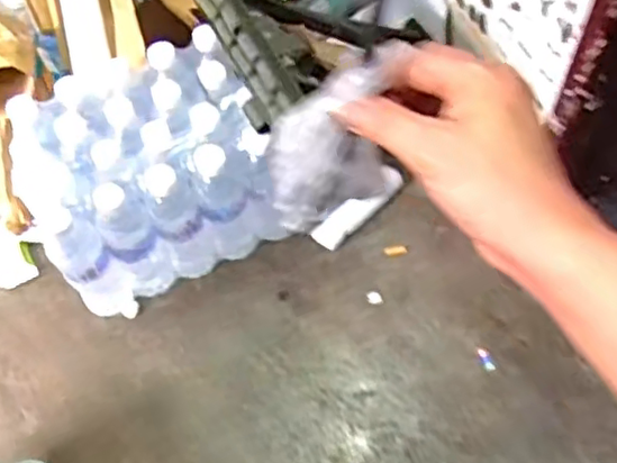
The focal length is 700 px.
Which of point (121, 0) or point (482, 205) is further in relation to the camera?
point (121, 0)

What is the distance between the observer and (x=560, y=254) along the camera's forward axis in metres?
0.328

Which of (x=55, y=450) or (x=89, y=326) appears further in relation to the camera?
(x=89, y=326)

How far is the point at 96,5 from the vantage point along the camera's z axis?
105.9cm

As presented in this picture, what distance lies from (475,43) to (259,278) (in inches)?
18.40

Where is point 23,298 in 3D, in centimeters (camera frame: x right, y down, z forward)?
(-39.7, 9.3, 96.1)

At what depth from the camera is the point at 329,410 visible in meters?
0.865

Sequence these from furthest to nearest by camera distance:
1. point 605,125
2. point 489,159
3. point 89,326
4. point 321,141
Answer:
point 89,326, point 605,125, point 321,141, point 489,159

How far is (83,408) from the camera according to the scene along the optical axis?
876 mm

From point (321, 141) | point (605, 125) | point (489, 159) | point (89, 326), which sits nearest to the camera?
point (489, 159)

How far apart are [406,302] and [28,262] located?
0.534m

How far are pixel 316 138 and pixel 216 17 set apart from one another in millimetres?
504

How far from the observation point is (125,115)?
0.856 metres

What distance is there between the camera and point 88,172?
33.77 inches

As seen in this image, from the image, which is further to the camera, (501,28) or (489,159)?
(501,28)

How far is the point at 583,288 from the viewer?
32.5 centimetres

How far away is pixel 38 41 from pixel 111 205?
0.466m

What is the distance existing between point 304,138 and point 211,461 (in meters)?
0.559

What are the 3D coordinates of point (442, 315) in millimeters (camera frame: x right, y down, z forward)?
(176, 110, 921)

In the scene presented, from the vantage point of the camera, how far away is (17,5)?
3.608 ft

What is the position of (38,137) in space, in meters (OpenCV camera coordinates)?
(-0.332, -0.116, 0.853)

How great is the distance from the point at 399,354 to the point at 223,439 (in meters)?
0.248

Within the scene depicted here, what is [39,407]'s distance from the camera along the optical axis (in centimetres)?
88.4
